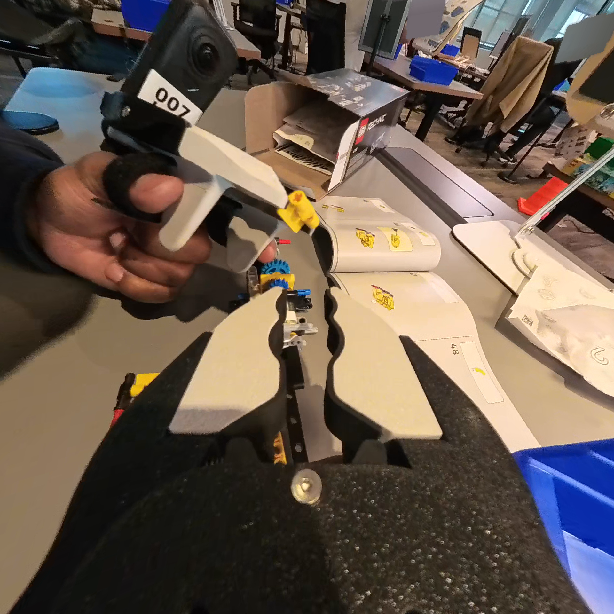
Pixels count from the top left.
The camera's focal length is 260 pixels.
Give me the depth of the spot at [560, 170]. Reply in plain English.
Looking through the camera, the spot at [560, 170] is about 1174 mm away.

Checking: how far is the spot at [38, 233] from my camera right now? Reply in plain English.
The distance between the lens and the spot at [38, 233] is 176 mm.

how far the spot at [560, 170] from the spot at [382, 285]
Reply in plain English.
The distance separating the spot at [560, 170] and the spot at [382, 285] is roughly 1539 mm.

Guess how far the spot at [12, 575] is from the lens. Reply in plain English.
Looking through the camera, the spot at [12, 575] is about 116 mm away.

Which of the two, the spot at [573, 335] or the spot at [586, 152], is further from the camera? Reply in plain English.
Comparing the spot at [586, 152] and the spot at [573, 335], the more distant object is the spot at [586, 152].

